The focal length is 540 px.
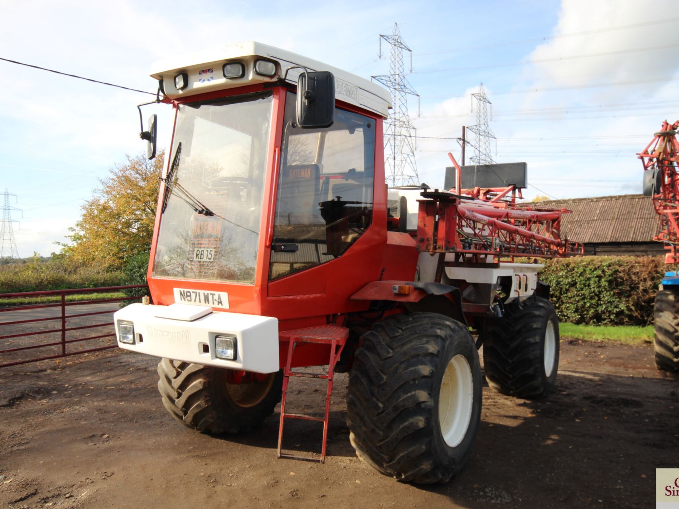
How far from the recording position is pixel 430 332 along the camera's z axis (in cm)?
396

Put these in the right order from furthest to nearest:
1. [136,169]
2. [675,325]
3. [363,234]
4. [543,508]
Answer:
[136,169], [675,325], [363,234], [543,508]

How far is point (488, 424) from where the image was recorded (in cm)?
549

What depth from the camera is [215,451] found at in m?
4.65

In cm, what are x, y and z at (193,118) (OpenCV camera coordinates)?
(-115, -107, 424)

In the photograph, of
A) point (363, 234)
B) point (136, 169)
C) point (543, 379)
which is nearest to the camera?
point (363, 234)

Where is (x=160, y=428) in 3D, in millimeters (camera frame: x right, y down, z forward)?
(-1756, 1703, 5307)

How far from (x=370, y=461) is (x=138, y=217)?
20.7 meters

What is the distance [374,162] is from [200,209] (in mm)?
1491

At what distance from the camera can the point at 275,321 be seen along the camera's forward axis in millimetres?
3570

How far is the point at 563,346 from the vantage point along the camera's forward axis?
10.6 m

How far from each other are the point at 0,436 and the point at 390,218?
4203 millimetres

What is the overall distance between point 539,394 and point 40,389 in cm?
614

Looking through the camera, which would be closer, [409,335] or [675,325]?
[409,335]

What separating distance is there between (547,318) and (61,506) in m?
5.34

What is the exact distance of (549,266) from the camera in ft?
44.6

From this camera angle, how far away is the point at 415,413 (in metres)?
3.63

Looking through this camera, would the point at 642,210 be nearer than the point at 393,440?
No

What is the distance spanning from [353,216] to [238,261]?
103cm

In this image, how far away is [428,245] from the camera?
186 inches

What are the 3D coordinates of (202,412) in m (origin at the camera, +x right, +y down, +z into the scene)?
(-1.21, 1.40, 4.78)

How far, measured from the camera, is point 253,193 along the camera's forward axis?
384cm
